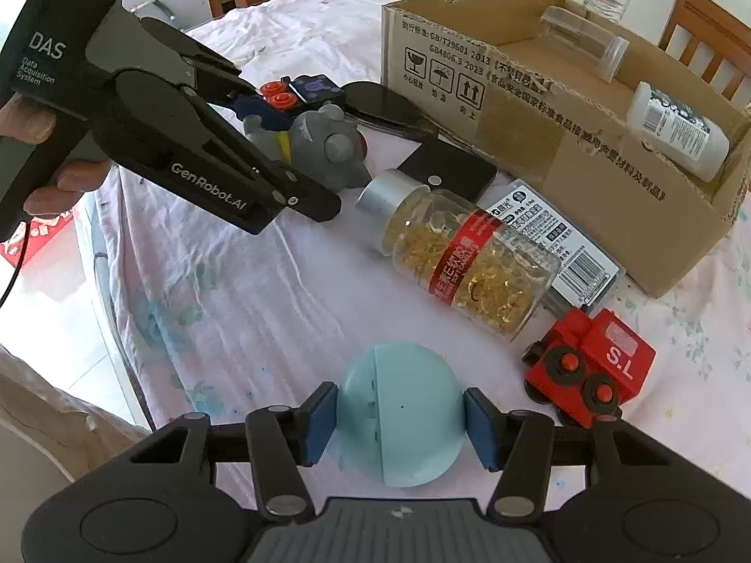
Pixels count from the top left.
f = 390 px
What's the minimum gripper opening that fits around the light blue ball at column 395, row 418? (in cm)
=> It measures about 4.8 centimetres.
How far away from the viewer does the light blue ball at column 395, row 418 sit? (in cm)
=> Roughly 12.3 centimetres from the viewpoint.
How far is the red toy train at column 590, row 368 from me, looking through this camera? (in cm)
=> About 15.2 centimetres.
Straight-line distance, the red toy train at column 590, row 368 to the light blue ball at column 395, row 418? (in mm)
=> Roughly 90 millimetres.
